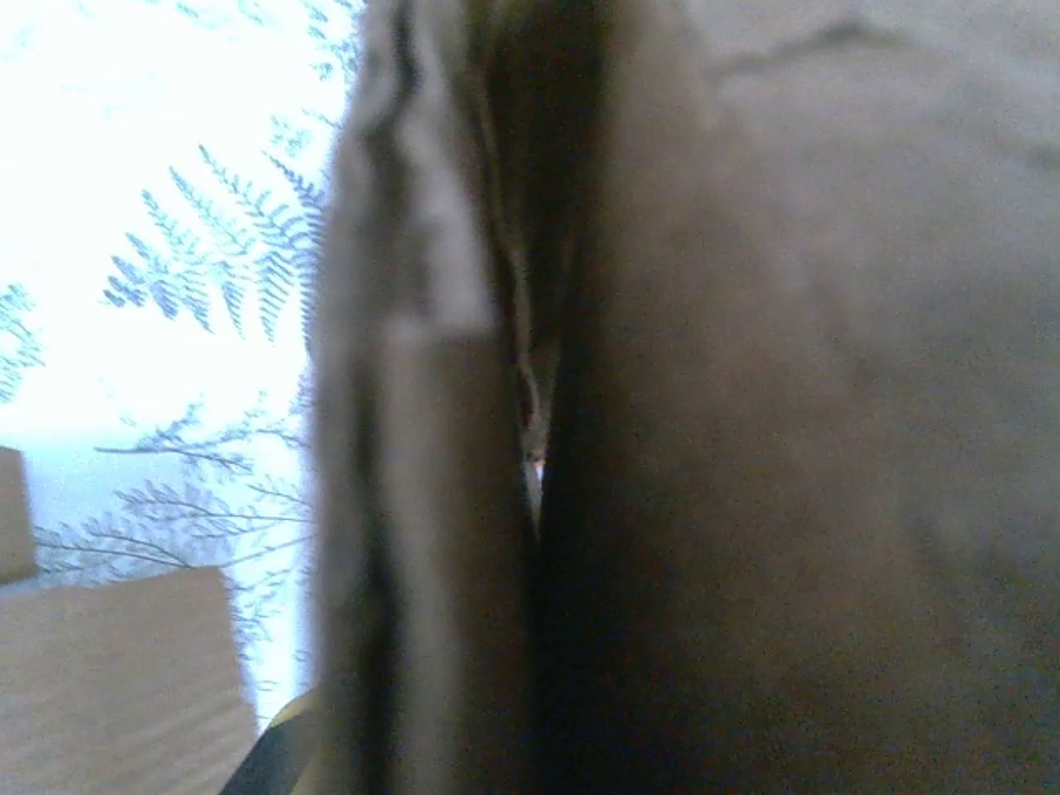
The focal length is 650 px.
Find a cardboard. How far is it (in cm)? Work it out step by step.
Position in the image: (17, 534)
Edge pixels: (18, 451), (18, 578)
Apparent span = 578 - 451 = 127 px
Real span ≈ 3.7 cm
Depth = focal length × real span / apparent span = 650 × 3.7 / 127 = 18.9 cm
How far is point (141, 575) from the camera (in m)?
0.207
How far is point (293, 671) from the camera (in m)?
0.236
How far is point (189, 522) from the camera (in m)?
0.223
